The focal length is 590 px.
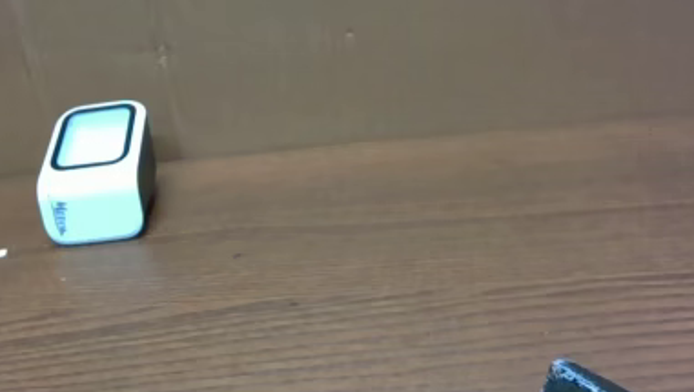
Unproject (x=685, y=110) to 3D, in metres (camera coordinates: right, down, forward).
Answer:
(0.329, -0.085, 0.638)

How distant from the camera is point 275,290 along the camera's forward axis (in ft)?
1.381

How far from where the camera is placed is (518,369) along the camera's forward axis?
348 millimetres

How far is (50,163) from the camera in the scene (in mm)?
487

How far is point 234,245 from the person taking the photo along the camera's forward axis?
18.84 inches

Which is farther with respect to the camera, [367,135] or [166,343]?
[367,135]

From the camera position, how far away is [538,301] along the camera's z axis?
398 millimetres

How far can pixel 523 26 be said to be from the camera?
59.3cm

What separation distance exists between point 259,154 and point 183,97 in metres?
0.103

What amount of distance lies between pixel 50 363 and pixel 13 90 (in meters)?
0.370

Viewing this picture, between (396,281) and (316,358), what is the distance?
0.298 feet

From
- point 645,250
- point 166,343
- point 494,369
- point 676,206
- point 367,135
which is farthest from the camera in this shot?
point 367,135

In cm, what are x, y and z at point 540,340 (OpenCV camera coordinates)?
(11.0, 8.3, 36.8)

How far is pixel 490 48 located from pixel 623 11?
12.0 centimetres

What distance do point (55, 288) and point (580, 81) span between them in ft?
1.719

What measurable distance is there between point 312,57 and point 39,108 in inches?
12.18

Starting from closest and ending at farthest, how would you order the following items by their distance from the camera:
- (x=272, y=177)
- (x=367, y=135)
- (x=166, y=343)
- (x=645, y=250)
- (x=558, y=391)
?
(x=558, y=391) < (x=166, y=343) < (x=645, y=250) < (x=272, y=177) < (x=367, y=135)

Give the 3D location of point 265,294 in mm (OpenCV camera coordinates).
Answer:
(-59, 70, 419)

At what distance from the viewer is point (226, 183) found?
579 mm

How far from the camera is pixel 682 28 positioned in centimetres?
60.0

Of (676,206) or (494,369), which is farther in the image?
(676,206)

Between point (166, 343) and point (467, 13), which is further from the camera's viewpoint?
point (467, 13)

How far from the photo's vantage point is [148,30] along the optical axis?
0.577 m
